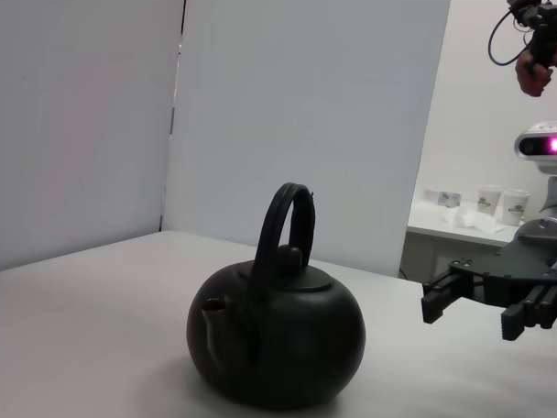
Point (518, 209) appears at a camera distance of 2159 mm.
Behind point (132, 405), at a greater camera distance, sits point (159, 140), by 518 mm.
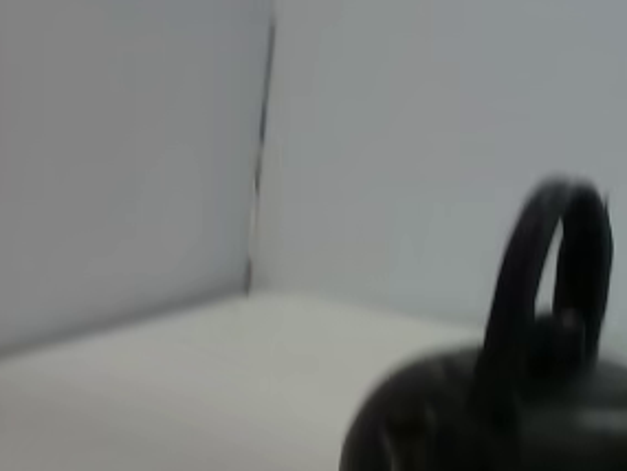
Point (434, 84) appears at a camera distance of 955 mm.
Behind point (159, 432), at a greater camera distance, sits point (487, 168), by 305 mm.
